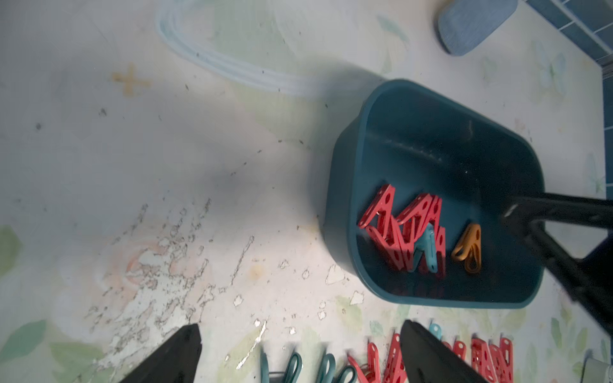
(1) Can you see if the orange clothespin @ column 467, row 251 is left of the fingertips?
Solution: no
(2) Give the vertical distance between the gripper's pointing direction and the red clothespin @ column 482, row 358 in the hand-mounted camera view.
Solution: 19.7 centimetres down
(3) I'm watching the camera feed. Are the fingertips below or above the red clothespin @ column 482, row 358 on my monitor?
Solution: above
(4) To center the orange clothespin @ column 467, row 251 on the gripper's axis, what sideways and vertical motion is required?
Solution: 19.9 centimetres right, then 7.5 centimetres down
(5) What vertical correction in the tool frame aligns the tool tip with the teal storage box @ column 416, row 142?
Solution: 3.5 centimetres up
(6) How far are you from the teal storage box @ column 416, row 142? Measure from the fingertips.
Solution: 23.5 centimetres
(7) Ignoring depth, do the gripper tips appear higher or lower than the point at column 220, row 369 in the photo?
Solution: higher
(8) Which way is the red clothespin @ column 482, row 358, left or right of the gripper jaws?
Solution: right
